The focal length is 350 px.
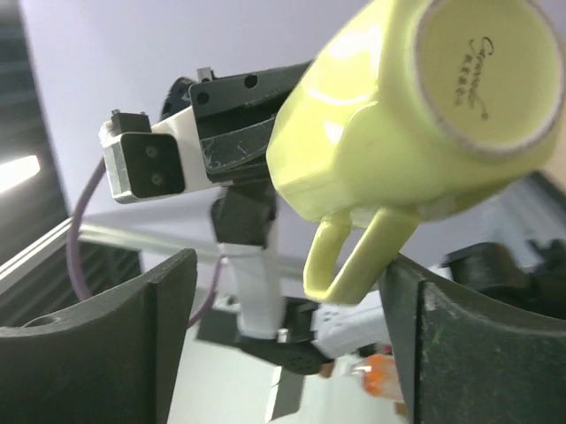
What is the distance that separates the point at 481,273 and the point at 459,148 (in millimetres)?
335

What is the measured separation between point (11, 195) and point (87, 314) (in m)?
2.544

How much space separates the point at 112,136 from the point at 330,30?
444 mm

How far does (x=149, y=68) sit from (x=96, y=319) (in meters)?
0.658

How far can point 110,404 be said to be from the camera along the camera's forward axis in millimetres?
78

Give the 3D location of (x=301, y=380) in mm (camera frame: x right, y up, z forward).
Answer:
(46, -609, 1285)

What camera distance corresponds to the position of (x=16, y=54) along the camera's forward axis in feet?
6.486

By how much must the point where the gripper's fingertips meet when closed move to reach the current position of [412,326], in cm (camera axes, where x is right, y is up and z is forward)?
(3.9, -1.8, -4.3)

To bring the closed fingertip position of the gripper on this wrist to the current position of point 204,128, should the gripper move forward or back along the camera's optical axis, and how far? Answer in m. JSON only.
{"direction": "forward", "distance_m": 0.064}

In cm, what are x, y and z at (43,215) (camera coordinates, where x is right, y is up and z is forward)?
(-162.1, 0.5, 226.9)

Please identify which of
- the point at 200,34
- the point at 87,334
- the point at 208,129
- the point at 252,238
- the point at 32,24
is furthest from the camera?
the point at 32,24

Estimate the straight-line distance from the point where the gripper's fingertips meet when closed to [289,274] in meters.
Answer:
0.639

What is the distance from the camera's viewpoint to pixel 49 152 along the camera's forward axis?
224.8 cm

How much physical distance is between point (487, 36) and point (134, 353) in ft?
0.408

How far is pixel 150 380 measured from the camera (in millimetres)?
100

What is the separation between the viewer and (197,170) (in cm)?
24.1

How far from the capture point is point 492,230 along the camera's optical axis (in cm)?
64.0

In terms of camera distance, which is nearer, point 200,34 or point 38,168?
point 200,34

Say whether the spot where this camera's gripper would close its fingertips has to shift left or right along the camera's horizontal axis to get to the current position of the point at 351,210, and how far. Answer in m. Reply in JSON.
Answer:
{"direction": "right", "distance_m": 0.023}

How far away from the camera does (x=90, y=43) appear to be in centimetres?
62.1

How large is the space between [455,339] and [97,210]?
34.92 inches

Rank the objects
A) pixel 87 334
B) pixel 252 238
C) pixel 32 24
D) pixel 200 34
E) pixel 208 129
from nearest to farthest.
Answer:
pixel 87 334 < pixel 208 129 < pixel 252 238 < pixel 200 34 < pixel 32 24

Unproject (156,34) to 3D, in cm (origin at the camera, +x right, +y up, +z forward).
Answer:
(-22.9, 31.4, 59.3)

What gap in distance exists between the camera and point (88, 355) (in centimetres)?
7.0

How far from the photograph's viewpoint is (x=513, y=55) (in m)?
0.091

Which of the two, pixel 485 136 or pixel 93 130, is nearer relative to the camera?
pixel 485 136

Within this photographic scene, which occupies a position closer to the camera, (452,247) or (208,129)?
(208,129)
